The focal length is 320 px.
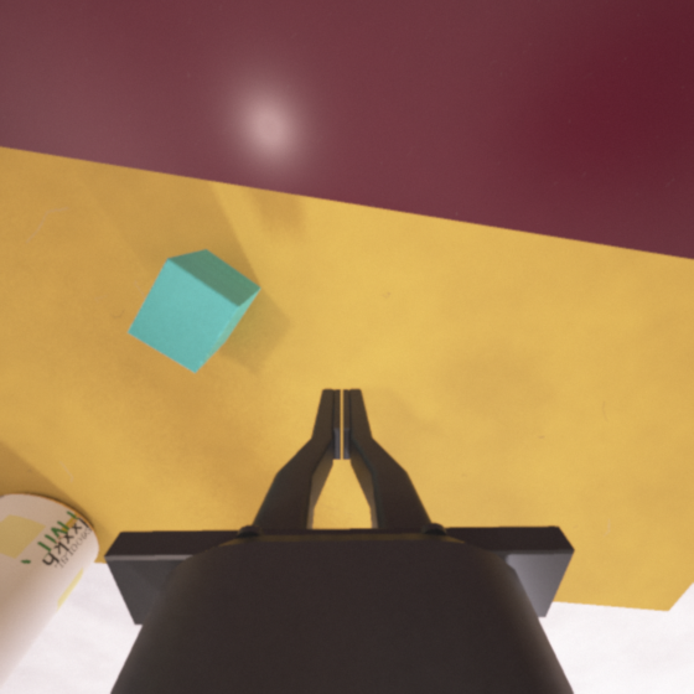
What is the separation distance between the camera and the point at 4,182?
5.27 inches

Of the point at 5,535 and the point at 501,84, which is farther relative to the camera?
the point at 501,84

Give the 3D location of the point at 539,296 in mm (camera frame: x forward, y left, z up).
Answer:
(155, -93, 24)

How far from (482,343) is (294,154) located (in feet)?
2.23

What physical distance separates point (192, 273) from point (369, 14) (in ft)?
2.51

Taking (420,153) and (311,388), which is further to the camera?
(420,153)

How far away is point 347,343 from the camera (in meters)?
0.16

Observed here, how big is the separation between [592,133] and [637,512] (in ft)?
2.59

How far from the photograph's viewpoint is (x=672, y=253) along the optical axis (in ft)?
2.50

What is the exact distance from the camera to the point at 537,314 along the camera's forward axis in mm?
158

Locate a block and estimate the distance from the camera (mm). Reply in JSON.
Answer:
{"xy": [192, 307], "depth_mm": 119}

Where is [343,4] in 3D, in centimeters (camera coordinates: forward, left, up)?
(58.7, 0.6, 63.0)

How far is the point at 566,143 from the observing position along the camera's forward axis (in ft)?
2.21

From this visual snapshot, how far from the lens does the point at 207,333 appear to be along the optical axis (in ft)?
0.40

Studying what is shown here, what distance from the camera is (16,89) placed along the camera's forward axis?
63.0 cm

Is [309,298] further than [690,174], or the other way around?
[690,174]

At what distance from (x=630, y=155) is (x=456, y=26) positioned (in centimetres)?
45.2

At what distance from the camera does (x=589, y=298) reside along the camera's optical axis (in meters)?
0.15
